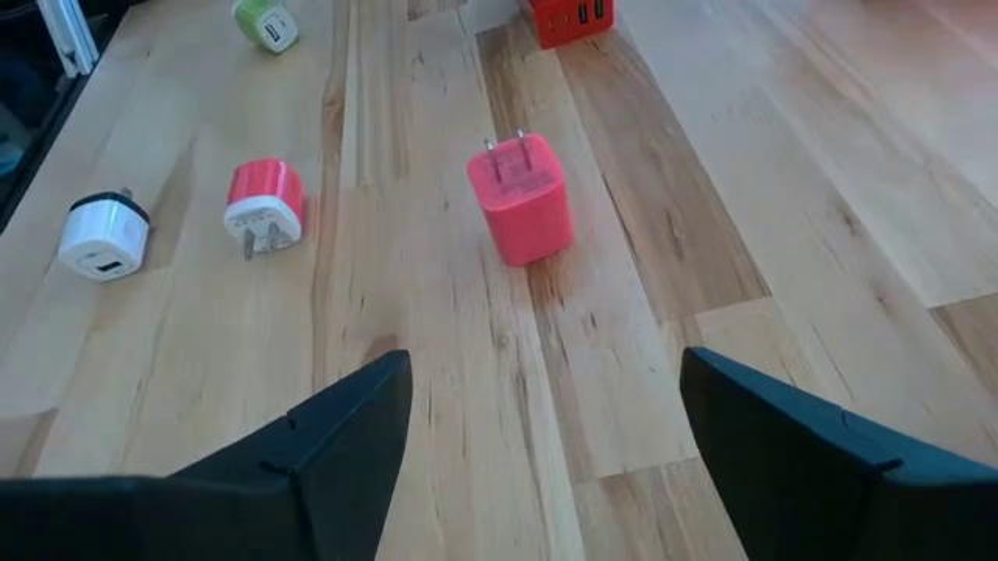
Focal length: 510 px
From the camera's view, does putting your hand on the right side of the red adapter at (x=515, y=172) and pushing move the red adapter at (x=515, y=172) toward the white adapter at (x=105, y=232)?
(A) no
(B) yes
B
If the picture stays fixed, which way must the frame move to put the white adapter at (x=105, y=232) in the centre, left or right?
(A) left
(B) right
A
